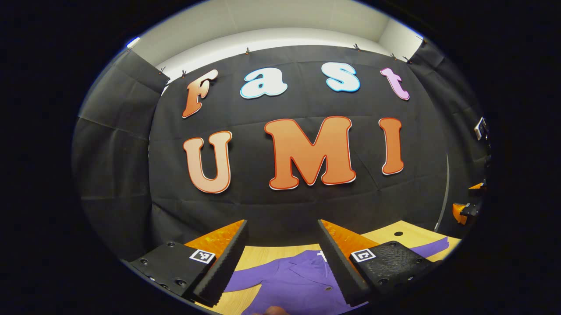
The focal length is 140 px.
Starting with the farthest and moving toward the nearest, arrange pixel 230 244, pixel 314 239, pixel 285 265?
pixel 314 239 > pixel 285 265 > pixel 230 244

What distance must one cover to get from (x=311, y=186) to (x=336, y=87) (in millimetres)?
580

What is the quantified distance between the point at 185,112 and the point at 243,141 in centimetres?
50.6

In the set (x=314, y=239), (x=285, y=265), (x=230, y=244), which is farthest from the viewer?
(x=314, y=239)

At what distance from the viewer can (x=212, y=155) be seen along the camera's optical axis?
0.658m

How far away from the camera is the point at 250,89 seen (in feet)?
2.073

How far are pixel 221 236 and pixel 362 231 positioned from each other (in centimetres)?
83.1

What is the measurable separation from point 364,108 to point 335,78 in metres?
0.243

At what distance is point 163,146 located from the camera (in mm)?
678

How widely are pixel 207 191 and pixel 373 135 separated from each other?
0.910 meters

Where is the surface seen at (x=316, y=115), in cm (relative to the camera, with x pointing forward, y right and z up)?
(59.8, 16.6, 24.0)

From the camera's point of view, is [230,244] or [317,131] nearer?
[230,244]

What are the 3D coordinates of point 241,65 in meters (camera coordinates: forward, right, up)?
(0.651, -0.241, 0.677)

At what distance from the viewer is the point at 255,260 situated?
56.1cm

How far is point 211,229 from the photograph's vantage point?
2.249 ft

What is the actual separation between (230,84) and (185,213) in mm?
930

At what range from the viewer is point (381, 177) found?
55.4cm

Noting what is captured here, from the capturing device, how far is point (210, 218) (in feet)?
2.223

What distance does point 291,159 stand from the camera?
1.993 ft

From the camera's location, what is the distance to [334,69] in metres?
0.584

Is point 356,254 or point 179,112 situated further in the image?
point 179,112

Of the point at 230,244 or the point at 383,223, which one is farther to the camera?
the point at 383,223

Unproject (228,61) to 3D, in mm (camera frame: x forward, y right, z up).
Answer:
(665, -351, 767)
